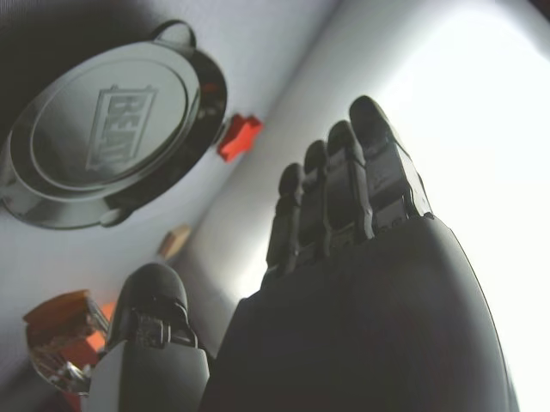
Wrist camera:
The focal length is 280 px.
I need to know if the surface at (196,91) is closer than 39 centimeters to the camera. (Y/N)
Y
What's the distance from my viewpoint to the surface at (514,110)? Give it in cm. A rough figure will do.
29 centimeters
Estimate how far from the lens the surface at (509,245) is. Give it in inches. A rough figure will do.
14 inches
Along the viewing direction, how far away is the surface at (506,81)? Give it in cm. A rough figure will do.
28 centimeters
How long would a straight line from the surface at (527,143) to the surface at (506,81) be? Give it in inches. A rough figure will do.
3 inches
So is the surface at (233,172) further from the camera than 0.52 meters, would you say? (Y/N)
N
